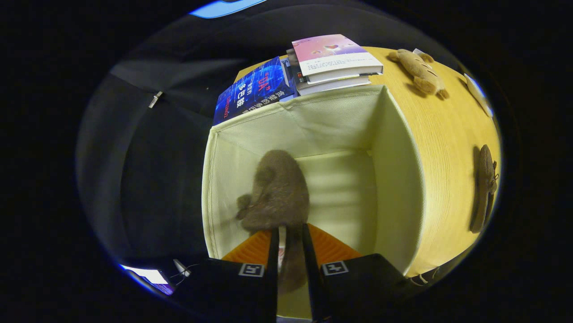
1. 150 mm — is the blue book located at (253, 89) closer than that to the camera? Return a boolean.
false
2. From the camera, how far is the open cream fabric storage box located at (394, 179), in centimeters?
12.7
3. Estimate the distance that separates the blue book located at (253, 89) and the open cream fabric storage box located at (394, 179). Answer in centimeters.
35.7
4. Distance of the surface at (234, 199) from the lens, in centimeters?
17.8
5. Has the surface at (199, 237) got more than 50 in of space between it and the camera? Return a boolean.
false
